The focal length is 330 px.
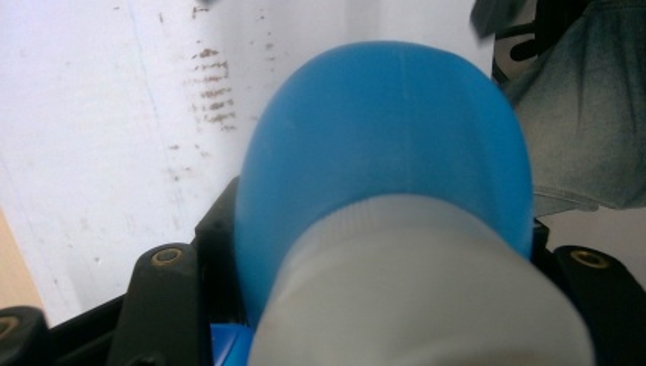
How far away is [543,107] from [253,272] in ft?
1.426

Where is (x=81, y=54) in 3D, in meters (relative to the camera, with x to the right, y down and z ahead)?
(-0.218, -0.116, 0.295)

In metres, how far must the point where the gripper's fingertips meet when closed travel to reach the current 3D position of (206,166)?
0.242

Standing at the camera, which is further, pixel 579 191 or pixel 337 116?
pixel 579 191

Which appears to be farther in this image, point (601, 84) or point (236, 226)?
point (601, 84)

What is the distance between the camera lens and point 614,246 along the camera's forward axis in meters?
1.005

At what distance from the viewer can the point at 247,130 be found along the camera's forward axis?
30.5 cm

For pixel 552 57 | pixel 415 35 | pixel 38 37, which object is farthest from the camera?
pixel 552 57

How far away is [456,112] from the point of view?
8.4cm

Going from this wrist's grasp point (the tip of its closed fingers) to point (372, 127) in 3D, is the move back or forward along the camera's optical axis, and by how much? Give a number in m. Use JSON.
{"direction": "back", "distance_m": 0.030}

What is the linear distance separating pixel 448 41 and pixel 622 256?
3.818 ft

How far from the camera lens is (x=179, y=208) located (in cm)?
33.9

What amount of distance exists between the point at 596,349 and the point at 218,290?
0.279 feet

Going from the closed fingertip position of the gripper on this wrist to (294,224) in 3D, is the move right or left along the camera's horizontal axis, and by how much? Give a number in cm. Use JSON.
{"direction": "left", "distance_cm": 1.7}

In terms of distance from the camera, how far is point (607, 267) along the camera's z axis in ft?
0.256

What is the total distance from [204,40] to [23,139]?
218 mm

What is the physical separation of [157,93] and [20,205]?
0.695 feet

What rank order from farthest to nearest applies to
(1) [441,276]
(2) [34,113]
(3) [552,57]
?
(3) [552,57] → (2) [34,113] → (1) [441,276]

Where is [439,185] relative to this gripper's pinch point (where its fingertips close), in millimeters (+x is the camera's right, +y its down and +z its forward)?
(18, -7, -34)

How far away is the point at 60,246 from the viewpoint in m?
0.369

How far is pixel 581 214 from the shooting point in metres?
0.975

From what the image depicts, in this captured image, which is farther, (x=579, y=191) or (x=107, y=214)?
(x=579, y=191)

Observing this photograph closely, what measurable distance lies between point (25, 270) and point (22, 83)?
8.72 inches

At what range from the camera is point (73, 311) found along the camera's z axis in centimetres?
40.0

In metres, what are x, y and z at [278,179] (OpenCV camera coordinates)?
(-0.012, -0.001, 0.086)

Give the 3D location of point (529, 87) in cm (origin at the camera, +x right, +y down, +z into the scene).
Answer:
(25.9, -12.0, 41.3)

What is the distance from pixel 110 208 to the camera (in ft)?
1.136
